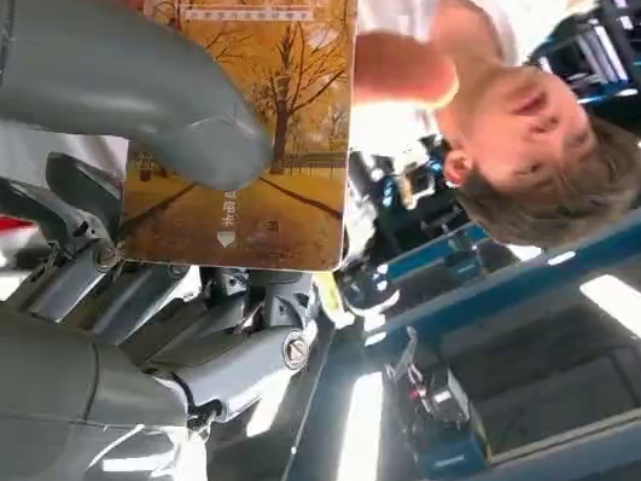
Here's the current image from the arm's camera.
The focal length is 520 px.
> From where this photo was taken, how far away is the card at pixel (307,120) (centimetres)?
12.1
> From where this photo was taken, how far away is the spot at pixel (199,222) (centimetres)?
12.1
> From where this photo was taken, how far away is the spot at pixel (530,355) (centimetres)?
341.2
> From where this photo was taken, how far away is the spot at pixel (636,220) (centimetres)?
358.6
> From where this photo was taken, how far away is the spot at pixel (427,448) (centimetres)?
215.2
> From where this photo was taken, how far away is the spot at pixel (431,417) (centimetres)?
221.9
